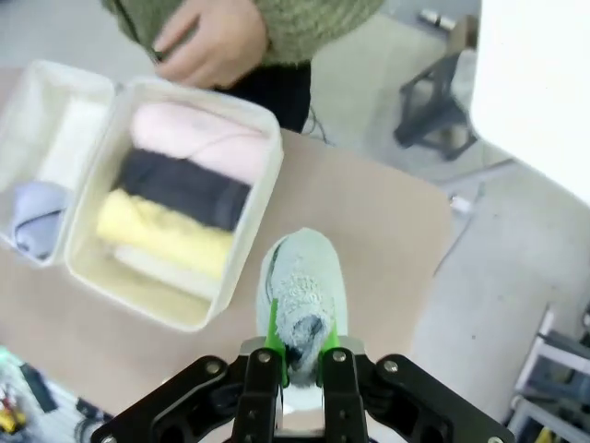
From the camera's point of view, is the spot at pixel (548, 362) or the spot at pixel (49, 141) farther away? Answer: the spot at pixel (548, 362)
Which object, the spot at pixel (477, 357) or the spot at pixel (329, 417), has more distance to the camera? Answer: the spot at pixel (477, 357)
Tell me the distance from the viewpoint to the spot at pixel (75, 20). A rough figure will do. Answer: around 137 centimeters
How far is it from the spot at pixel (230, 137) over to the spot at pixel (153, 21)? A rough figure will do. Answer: around 20 centimeters
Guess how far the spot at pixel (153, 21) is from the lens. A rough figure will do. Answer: around 37 centimeters
